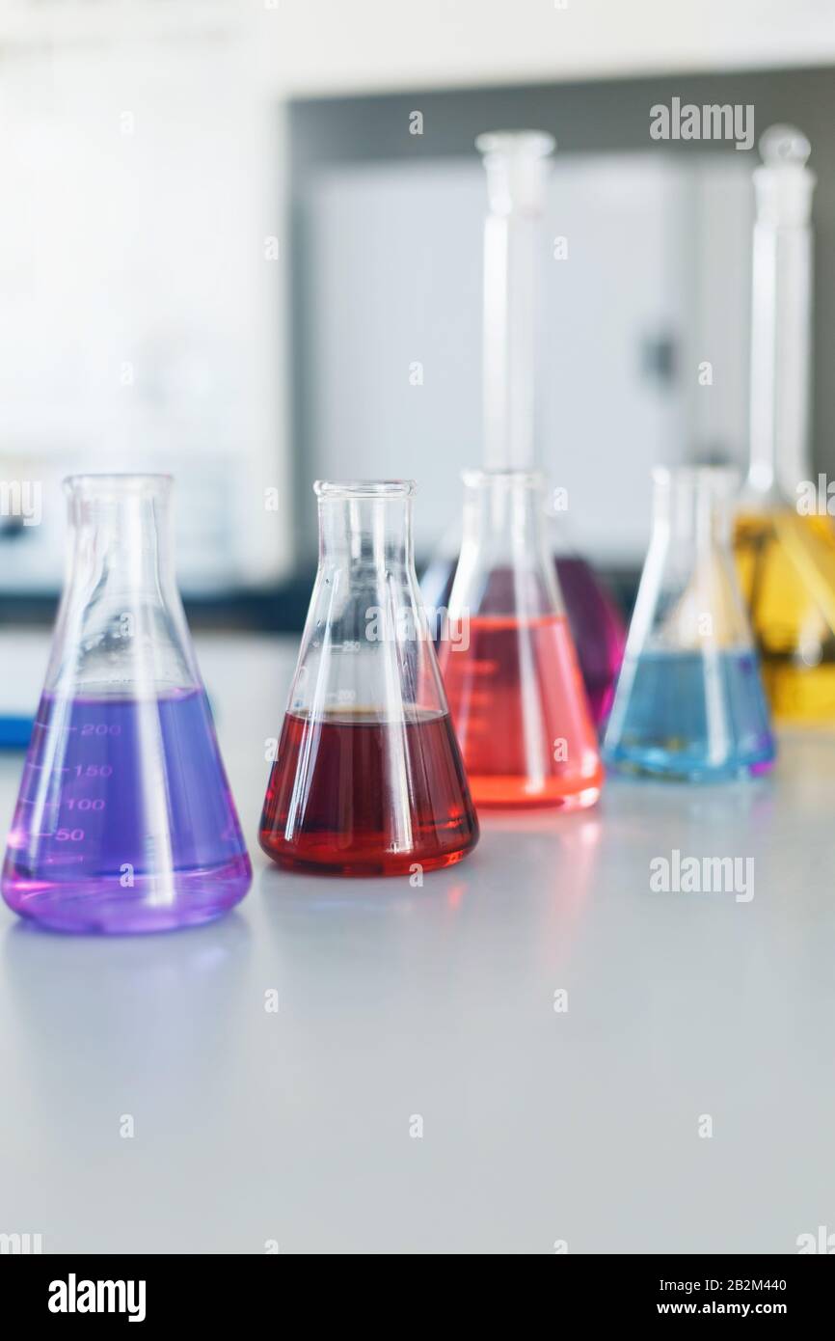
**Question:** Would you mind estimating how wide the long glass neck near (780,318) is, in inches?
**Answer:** 1.1 inches

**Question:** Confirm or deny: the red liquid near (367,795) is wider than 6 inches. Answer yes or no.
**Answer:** no

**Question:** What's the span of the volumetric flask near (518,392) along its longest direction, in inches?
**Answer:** 10.1 inches

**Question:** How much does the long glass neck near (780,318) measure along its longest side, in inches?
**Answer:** 7.0 inches

